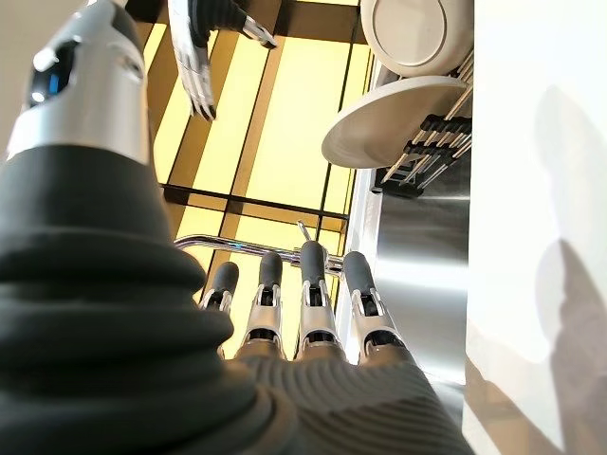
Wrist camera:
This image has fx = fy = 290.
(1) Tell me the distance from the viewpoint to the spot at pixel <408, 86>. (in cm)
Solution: About 29.0 centimeters.
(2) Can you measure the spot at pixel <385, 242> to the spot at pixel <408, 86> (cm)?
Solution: I get 26.2 centimeters.
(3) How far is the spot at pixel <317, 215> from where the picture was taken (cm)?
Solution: Around 67.5 centimeters.
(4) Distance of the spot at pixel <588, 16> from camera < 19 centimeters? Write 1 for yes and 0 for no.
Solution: 1
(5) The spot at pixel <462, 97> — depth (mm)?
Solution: 306 millimeters or so.
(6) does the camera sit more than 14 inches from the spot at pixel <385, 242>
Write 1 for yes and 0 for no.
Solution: 1
